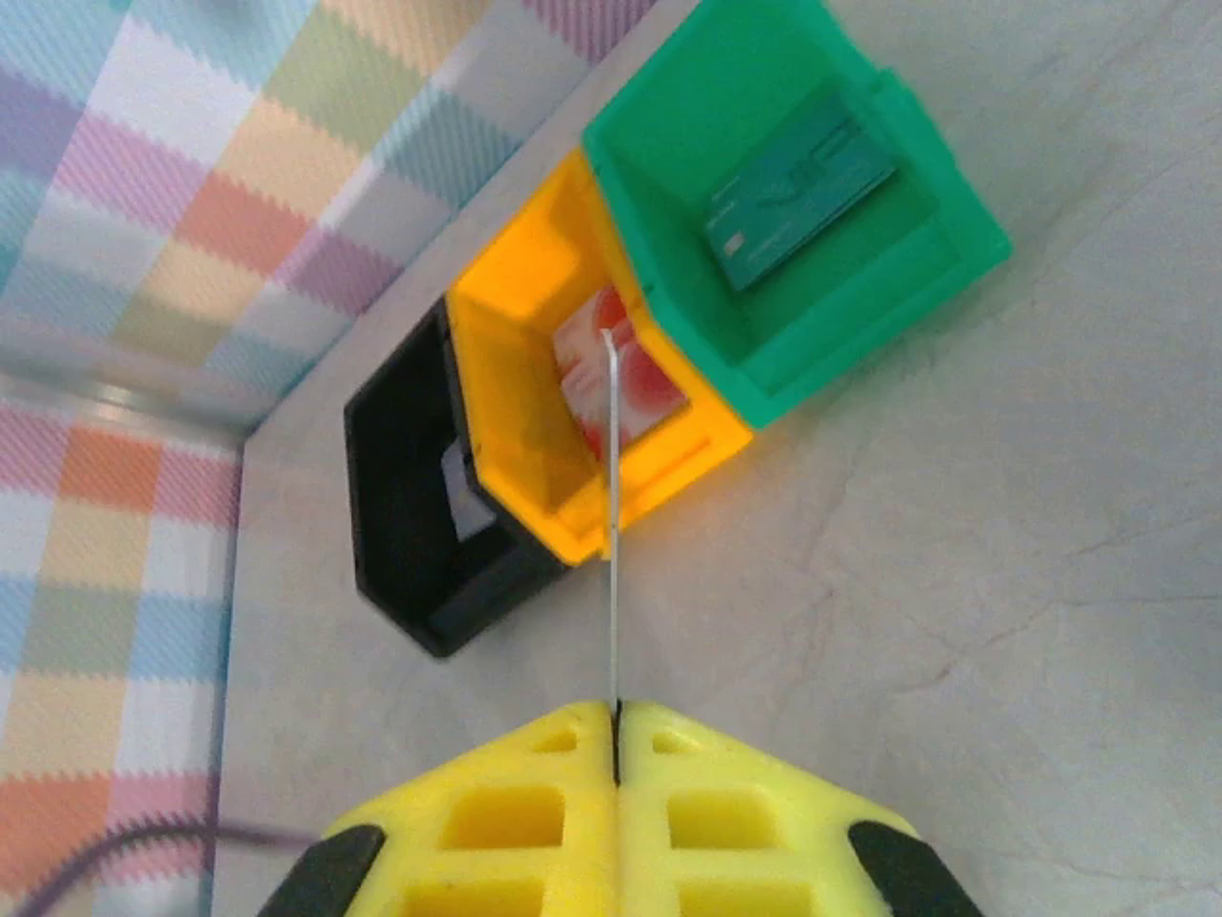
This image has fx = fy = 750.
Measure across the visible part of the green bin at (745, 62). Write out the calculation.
Real size ~ 12.2 cm
Edge pixels: (638, 280), (910, 92)
Size in pixels = sqrt((910 - 638)**2 + (280 - 92)**2) = 331 px
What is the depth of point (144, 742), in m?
0.700
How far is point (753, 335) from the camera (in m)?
0.365
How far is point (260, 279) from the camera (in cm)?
70.2
